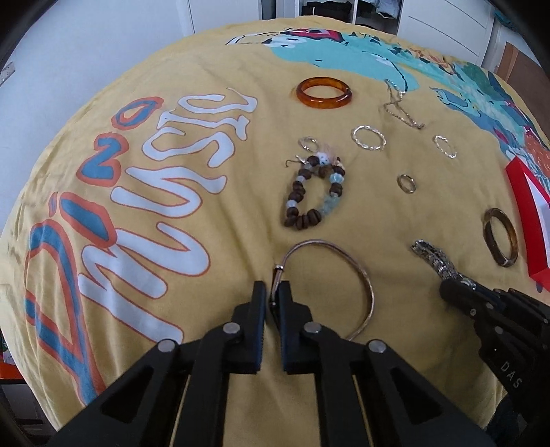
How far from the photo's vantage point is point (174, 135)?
7.34 inches

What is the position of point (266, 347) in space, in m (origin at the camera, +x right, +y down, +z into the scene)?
(-0.003, 0.066, 0.108)

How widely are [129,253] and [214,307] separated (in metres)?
0.078

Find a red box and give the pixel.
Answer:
(526,213)

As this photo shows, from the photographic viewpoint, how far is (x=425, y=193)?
16.1 centimetres

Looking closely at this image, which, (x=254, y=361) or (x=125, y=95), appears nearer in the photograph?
(x=254, y=361)

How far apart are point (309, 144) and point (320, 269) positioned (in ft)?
0.392

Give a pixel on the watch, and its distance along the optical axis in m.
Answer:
(435, 259), 0.130 m

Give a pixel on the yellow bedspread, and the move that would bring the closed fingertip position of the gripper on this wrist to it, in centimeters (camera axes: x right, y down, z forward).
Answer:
(206, 275), offset (-4.1, -0.7, -0.4)

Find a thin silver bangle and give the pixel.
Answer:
[367, 285]

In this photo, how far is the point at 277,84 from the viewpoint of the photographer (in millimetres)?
240

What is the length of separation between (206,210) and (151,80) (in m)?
0.374

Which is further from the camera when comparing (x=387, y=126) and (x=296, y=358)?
(x=387, y=126)

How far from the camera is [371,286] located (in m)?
0.127

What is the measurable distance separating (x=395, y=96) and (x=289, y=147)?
0.226 metres

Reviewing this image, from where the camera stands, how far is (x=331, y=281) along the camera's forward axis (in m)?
0.130

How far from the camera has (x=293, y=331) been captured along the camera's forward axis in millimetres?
79

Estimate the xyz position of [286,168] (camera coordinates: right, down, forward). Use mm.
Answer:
(12, -52, 170)

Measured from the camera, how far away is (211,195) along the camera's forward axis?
0.152m

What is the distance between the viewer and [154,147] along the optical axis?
0.591ft

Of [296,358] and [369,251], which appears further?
[369,251]
